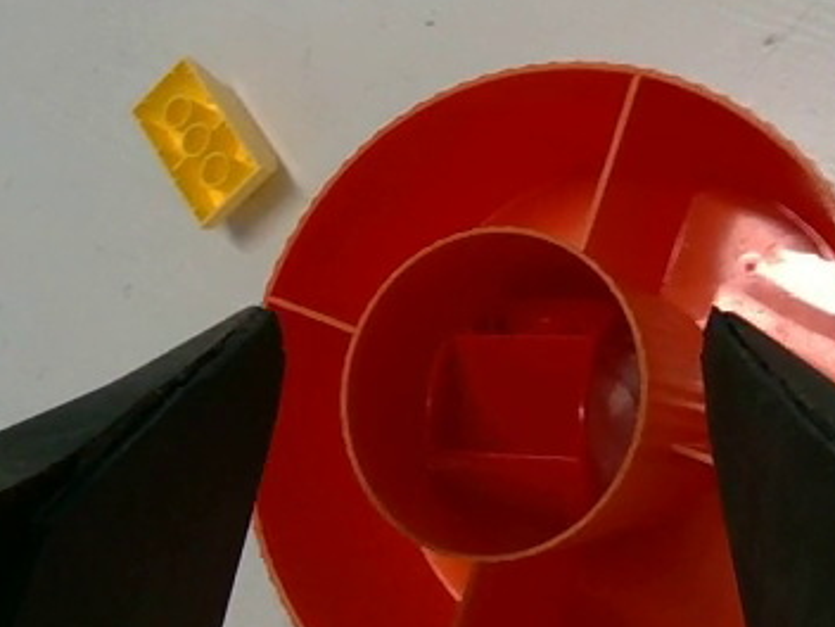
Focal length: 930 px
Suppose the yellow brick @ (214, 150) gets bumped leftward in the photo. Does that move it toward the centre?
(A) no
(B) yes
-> (A)
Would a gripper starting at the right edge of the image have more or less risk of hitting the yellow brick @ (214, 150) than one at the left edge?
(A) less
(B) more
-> (A)
